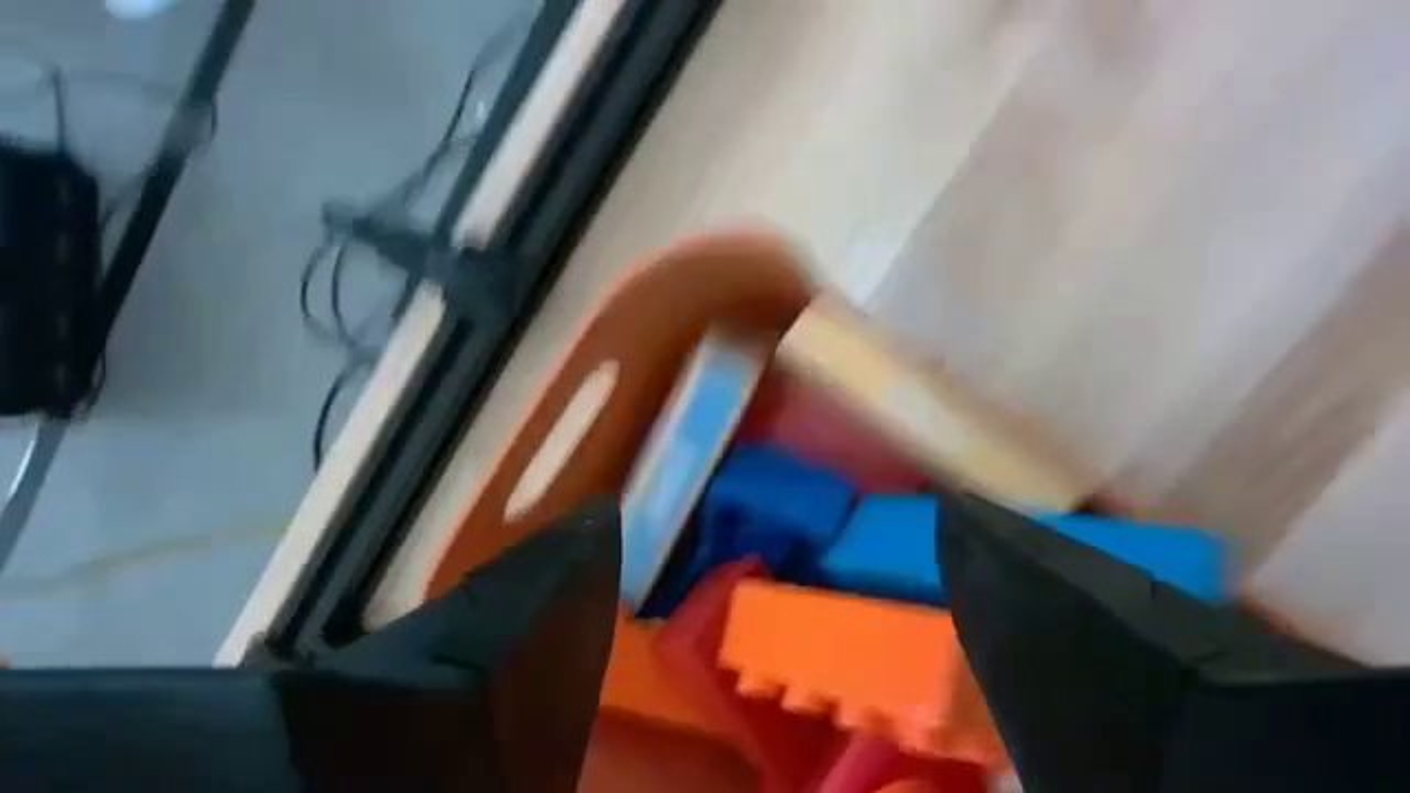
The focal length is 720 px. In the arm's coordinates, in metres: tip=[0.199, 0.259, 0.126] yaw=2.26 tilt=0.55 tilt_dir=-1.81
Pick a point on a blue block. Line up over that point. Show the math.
Blue block: pixel (877, 562)
Going straight down, the gripper lands at: (846, 504)
Error right in the image ≈ 0.008 m
Error up in the image ≈ -0.013 m
Image right, in the arm's axes = (cos(yaw), sin(yaw)) = (cos(2.26), sin(2.26)) = (-0.636, 0.772)
Image up, in the arm's axes = (-sin(yaw), cos(yaw)) = (-0.772, -0.636)
Move = error right * image right + error up * image up = 0.008 * (-0.636, 0.772) + (-0.013) * (-0.772, -0.636) = (0.005, 0.014) m
Goal = tip + move = (0.199, 0.259) + (0.005, 0.014) = (0.204, 0.273) m
Distance to move = sqrt(0.005^2 + 0.014^2) = 0.015 m
Lined up before moving (within 0.02 m)? 0.015 < 0.02, so yes
